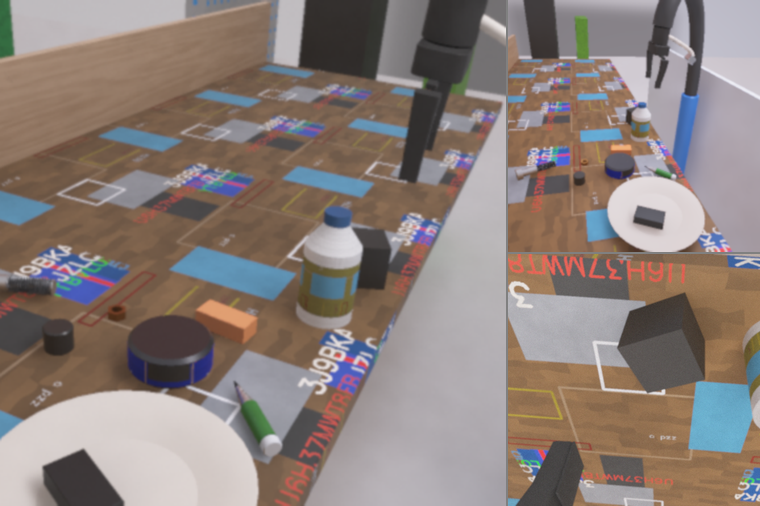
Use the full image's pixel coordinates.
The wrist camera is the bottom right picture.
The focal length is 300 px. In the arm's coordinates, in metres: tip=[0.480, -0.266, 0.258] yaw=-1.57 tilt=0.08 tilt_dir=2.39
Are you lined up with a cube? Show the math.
Cube: at (663, 344)
Spot straight below the gripper: (691, 282)
Error right in the image ≈ -0.020 m
Error up in the image ≈ -0.025 m
Image right, in the arm's axes = (cos(yaw), sin(yaw)) = (cos(-1.57), sin(-1.57)) = (0.001, -1.000)
Image up, in the arm's axes = (-sin(yaw), cos(yaw)) = (1.000, 0.001)
Move = error right * image right + error up * image up = -0.020 * (0.001, -1.000) + (-0.025) * (1.000, 0.001) = (-0.025, 0.020) m
Target = tip + move = (0.480, -0.266) + (-0.025, 0.020) = (0.455, -0.246) m
Distance to move = sqrt((-0.025)^2 + 0.020^2) = 0.032 m
Lined up (within 0.02 m)? 0.032 >= 0.02, so no
